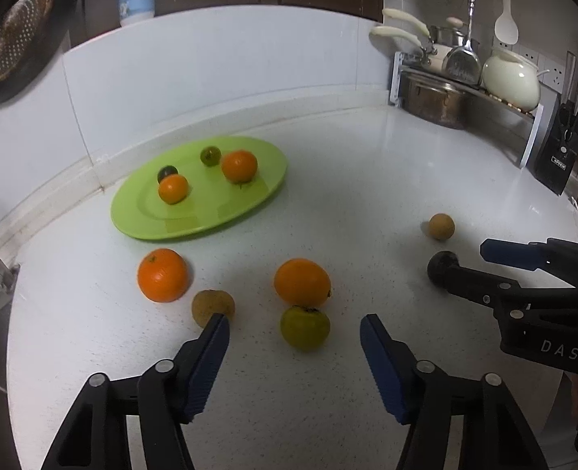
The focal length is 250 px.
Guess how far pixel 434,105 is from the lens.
0.476 meters.
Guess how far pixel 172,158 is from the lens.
0.327 meters.
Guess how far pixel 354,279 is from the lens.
0.182 meters.
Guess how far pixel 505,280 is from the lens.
0.091 meters.
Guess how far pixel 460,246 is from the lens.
0.202 meters.
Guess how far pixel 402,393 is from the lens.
0.059 meters.
